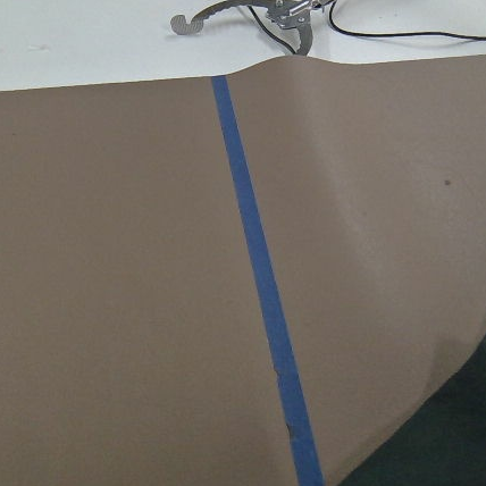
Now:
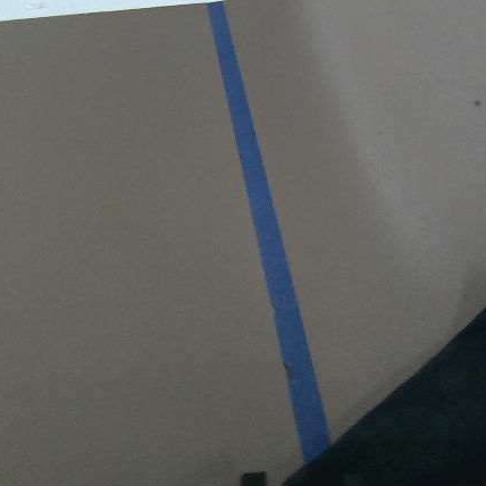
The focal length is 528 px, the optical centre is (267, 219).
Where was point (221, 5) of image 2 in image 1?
[224, 79]
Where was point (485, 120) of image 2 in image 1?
[454, 200]
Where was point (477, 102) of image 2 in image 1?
[447, 182]
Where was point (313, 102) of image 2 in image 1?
[307, 180]
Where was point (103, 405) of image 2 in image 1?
[138, 462]
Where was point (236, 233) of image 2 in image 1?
[244, 305]
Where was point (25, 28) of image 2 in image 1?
[45, 98]
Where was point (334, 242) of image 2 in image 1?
[326, 314]
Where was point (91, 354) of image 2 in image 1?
[124, 416]
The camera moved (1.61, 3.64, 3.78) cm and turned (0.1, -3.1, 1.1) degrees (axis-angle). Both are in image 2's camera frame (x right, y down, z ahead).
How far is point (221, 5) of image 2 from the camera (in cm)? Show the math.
Same point in image 1: (224, 79)
Lens distortion: small
With the camera's turn undone = (224, 79) rotated by (-0.1, 3.1, -1.1) degrees = (250, 81)
Shift in y = 81 − 5 = 76 px
Pixels from centre = 81 − 219 = -138 px
Depth = (focal length × move down − pixels from centre × move ahead) ÷ shift = (528 × 3.64 − (-138) × 3.78) ÷ 76 = (1921.92 − (-521.64)) ÷ 76 = 2443.56 ÷ 76 = 32.2 cm
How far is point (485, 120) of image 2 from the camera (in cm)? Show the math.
Same point in image 1: (454, 200)
Lens distortion: small
With the camera's turn undone = (454, 200) rotated by (-0.1, 3.1, -1.1) degrees = (486, 197)
Shift in y = 197 − 120 = 77 px
Pixels from centre = 197 − 219 = -22 px
Depth = (focal length × move down − pixels from centre × move ahead) ÷ shift = (528 × 3.64 − (-22) × 3.78) ÷ 77 = (1921.92 − (-83.16)) ÷ 77 = 2005.08 ÷ 77 = 26.0 cm
